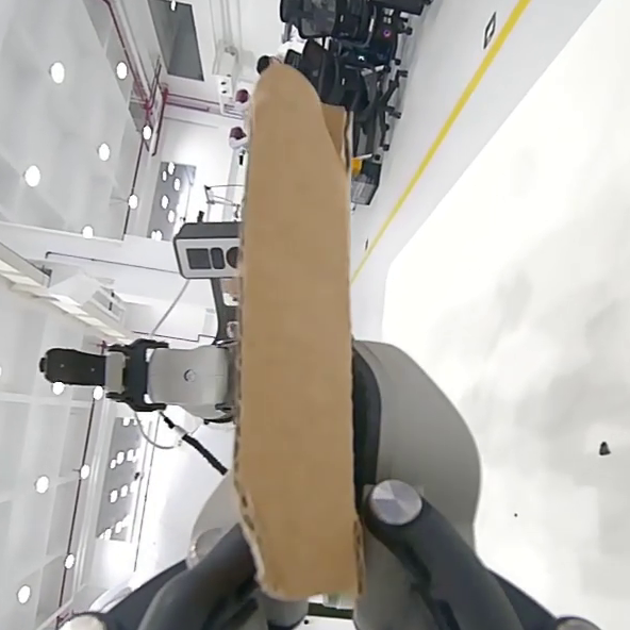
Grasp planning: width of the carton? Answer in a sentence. The carton is roughly 0.019 meters across.
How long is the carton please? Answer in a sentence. The object referred to as the carton is roughly 0.094 meters long.
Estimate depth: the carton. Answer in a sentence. The photo places the carton at a depth of 0.085 meters.
